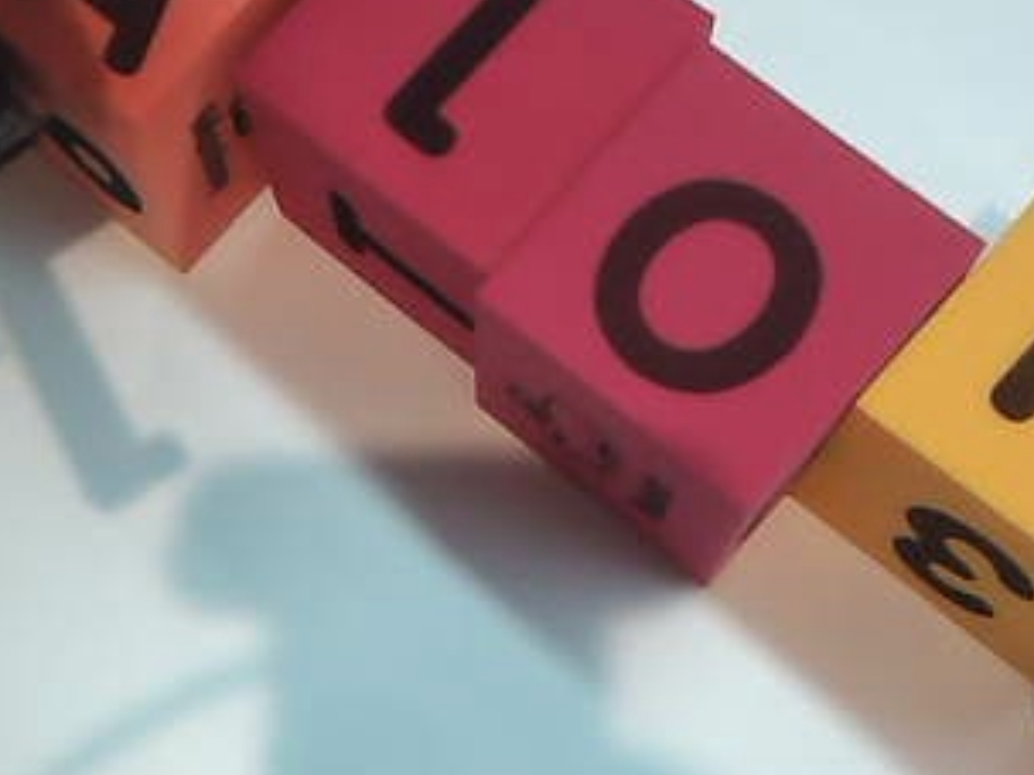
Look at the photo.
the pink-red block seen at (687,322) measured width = 50 millimeters
